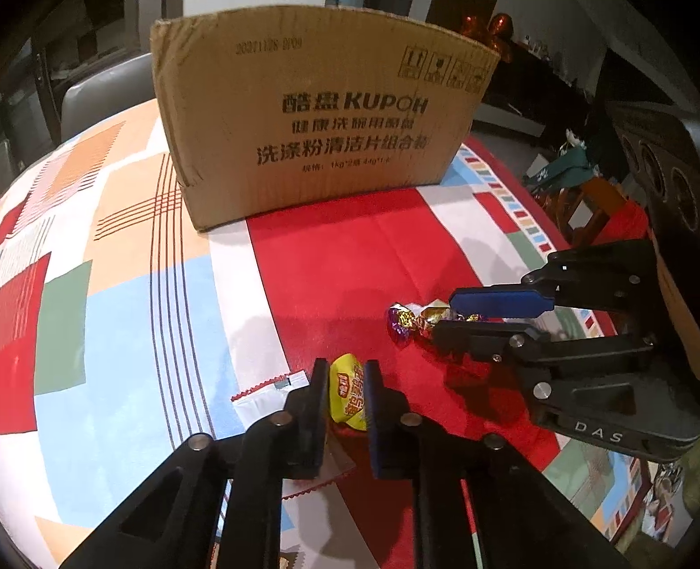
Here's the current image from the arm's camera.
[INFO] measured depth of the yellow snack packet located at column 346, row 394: 11.3 cm
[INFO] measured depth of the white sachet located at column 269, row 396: 13.2 cm
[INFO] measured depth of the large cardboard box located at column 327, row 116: 14.6 cm
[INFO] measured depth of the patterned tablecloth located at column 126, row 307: 14.1 cm
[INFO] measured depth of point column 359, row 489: 11.5 cm
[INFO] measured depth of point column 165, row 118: 9.9 cm
